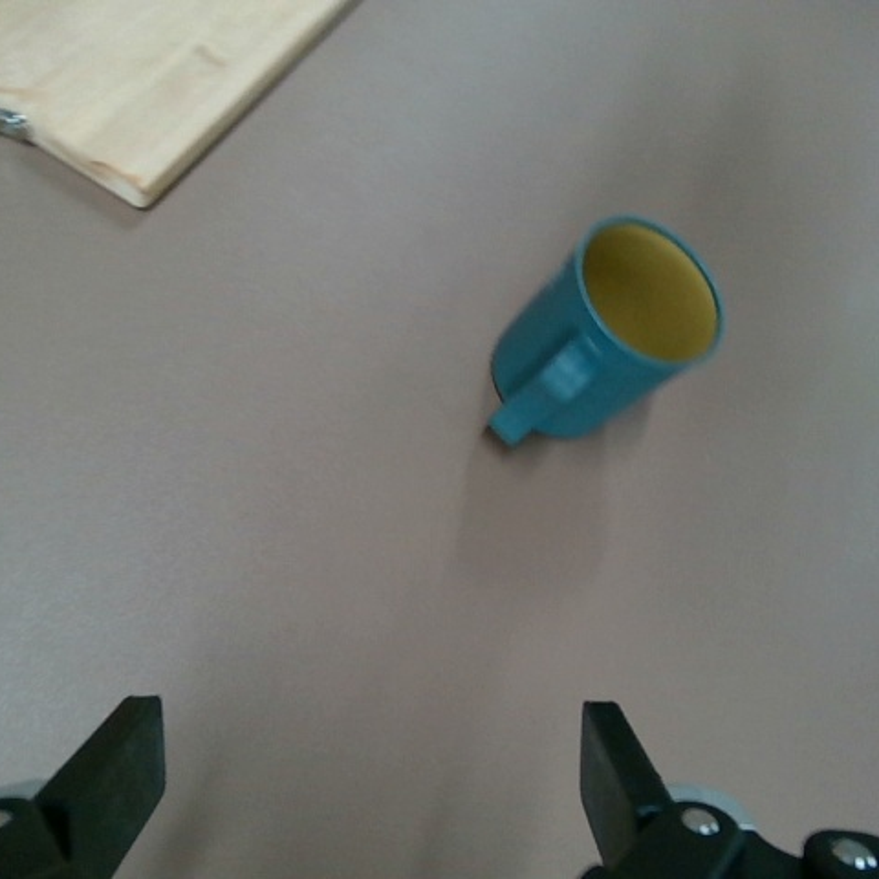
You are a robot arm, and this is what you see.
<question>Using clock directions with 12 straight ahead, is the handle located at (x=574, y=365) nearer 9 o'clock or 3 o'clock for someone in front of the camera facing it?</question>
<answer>9 o'clock</answer>
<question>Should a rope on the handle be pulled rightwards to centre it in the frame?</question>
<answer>no</answer>
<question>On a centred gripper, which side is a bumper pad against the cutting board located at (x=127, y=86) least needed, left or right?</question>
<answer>right</answer>
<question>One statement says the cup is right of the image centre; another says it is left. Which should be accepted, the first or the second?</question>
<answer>the first</answer>
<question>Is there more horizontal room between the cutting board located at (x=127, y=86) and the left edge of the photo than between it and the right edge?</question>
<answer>no</answer>
